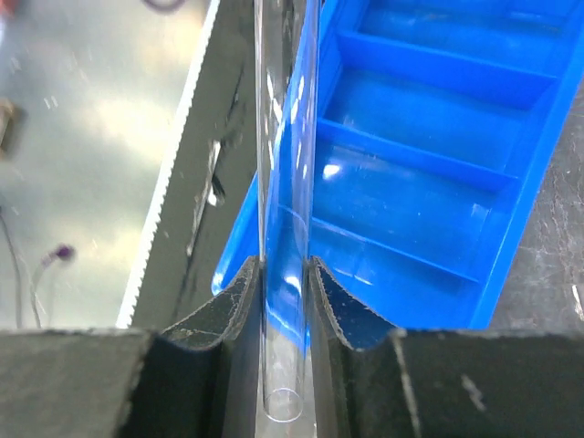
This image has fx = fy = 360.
**Estimate how far from the lens pixel <214, 194> is.
[A] 395mm [B] 267mm**
[A]

**What's the distance to pixel <92, 205> from the camera position?
[A] 130mm [B] 239mm [C] 810mm [D] 440mm**
[D]

**What depth would a depth sensor at the camera report for pixel <180, 248>?
[A] 397mm [B] 868mm**
[A]

**How far into the scene is pixel <371, 140>, counting from the camera?
[A] 304mm [B] 191mm [C] 120mm [D] 76mm**
[A]

**Guess how far pixel <123, 64> is from the lens.
[A] 458mm [B] 836mm [C] 251mm**
[A]

